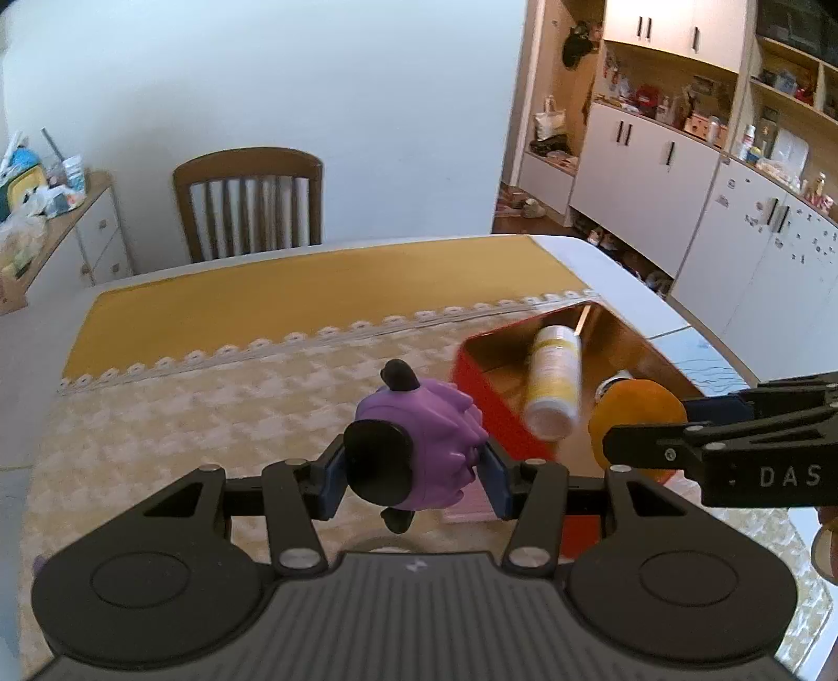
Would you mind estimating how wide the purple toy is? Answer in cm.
4.5cm

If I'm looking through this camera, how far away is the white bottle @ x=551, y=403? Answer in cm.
27.9cm

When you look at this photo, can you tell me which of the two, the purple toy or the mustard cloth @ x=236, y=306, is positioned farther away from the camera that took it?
the mustard cloth

